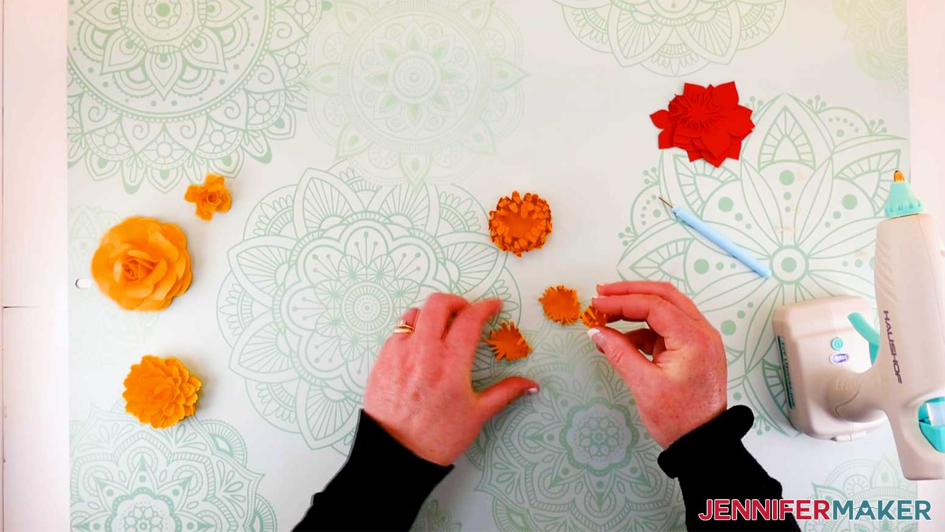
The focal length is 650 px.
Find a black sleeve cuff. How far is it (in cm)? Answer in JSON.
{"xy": [390, 461], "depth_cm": 53.8}
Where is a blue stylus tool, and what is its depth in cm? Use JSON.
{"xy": [717, 239], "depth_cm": 61.9}
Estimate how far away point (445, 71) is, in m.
0.633
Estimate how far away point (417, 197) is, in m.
0.630
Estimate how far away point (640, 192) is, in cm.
62.8
